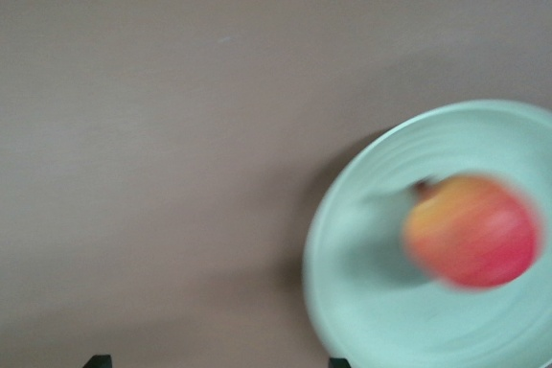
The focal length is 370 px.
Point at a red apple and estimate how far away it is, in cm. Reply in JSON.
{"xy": [473, 244], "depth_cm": 22.8}
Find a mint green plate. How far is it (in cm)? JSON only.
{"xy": [370, 316], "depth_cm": 29.5}
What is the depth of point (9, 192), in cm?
28.9
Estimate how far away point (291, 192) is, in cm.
28.4
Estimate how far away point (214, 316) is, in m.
0.307
